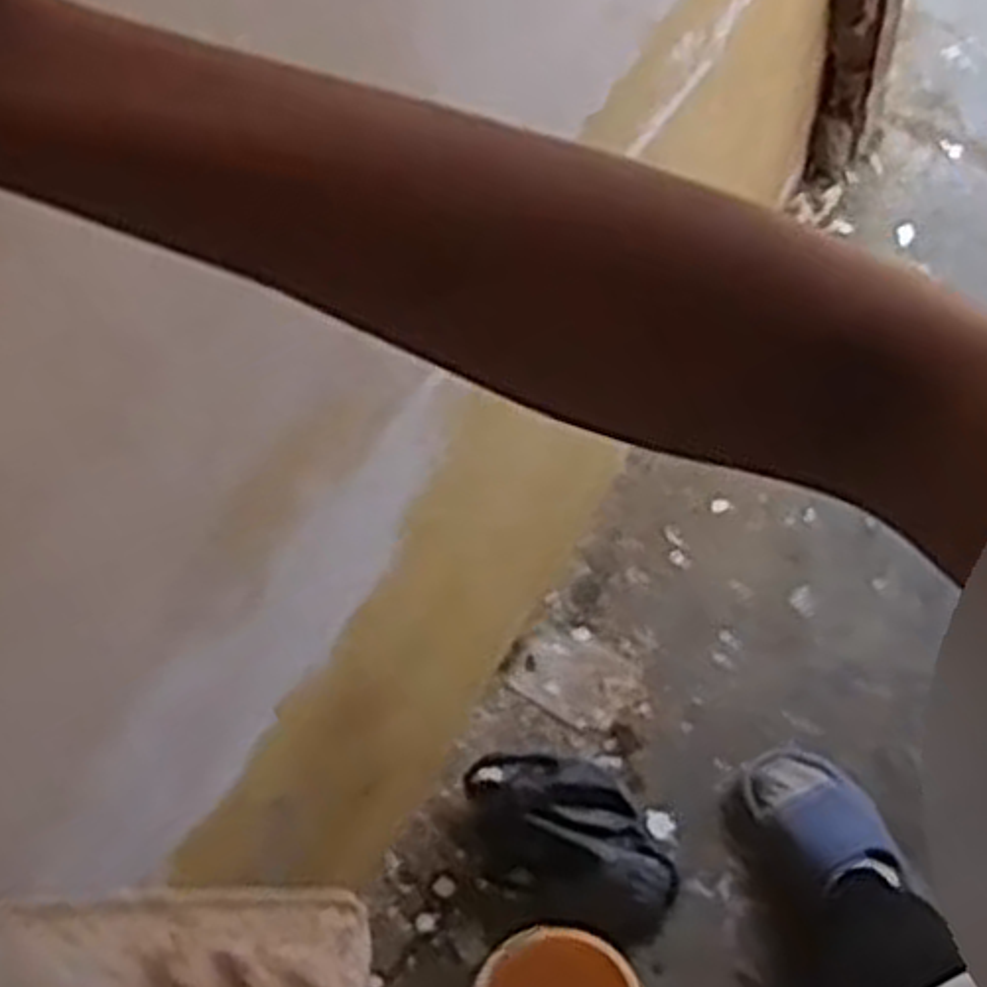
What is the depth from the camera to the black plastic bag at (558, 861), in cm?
159.6
